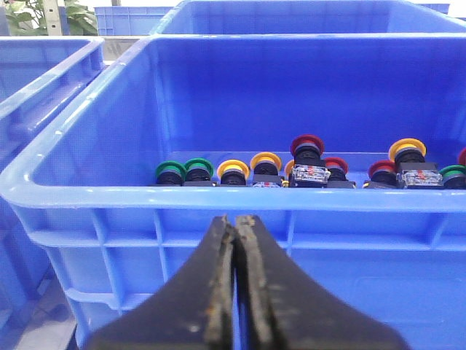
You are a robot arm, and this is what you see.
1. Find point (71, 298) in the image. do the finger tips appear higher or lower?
higher
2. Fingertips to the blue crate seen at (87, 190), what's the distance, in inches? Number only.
3.5
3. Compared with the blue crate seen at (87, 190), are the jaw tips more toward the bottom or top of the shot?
bottom
